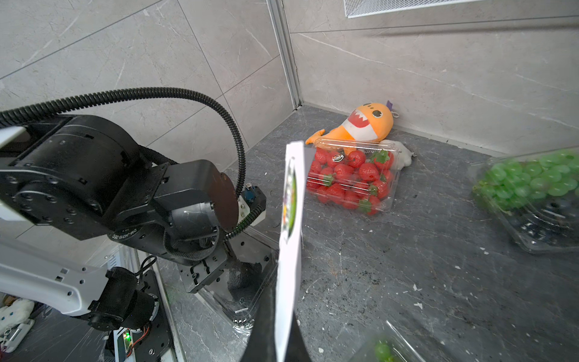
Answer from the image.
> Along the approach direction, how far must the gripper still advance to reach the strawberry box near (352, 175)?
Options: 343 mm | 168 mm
343 mm
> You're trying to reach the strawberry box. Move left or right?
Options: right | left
right
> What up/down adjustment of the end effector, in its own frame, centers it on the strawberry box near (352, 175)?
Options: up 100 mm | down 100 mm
down 100 mm
